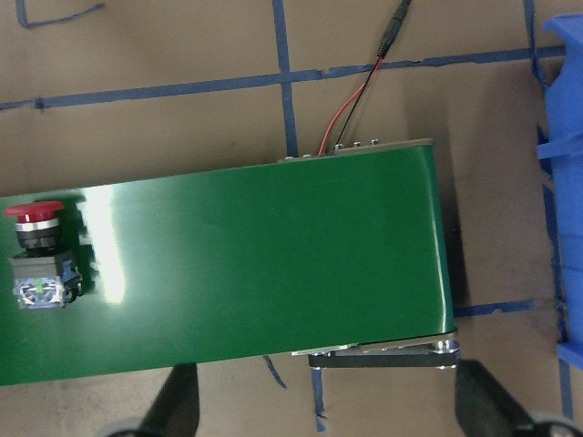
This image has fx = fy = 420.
Operator: Where do I need to move, side to side and up and down, to be pointing at the red button at (39, 211), in cm? Reply in plain English.
Robot: Needs 20.8 centimetres to the left and 4.4 centimetres up to point at the red button at (39, 211).
Operator: What forward advance puts the fingertips level with the red button at (39, 211), in cm? Answer in a sentence.
Robot: It's 17.2 centimetres.
